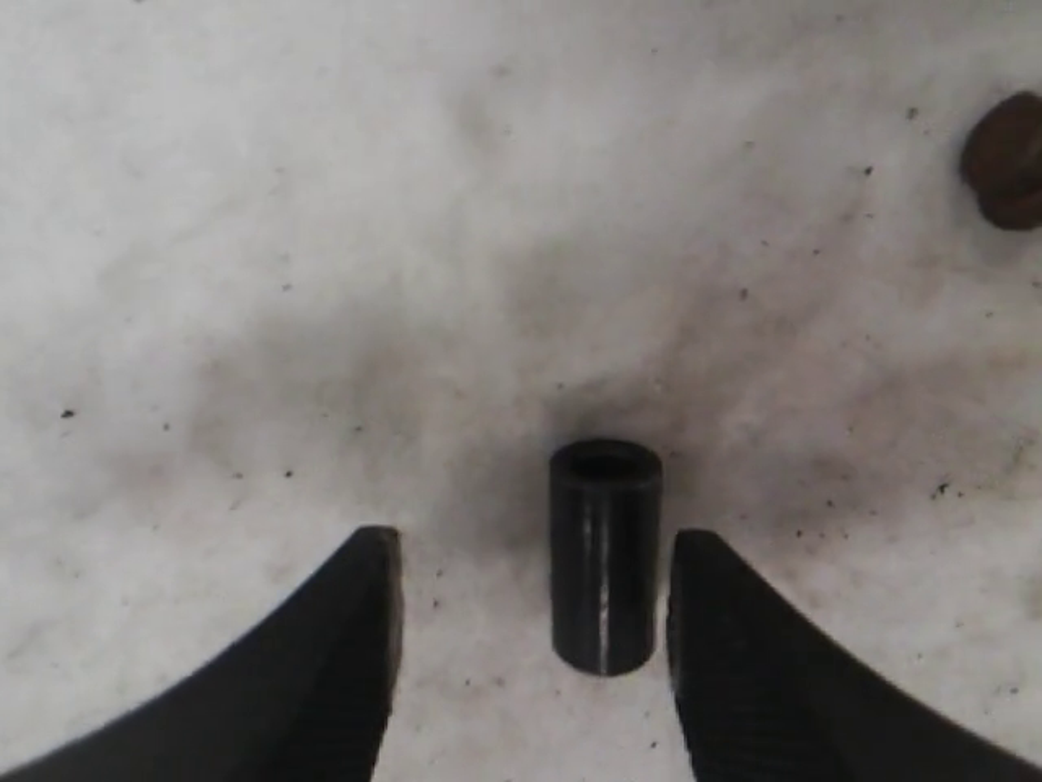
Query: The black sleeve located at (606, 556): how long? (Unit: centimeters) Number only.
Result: 4
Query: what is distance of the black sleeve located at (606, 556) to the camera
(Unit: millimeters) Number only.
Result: 121
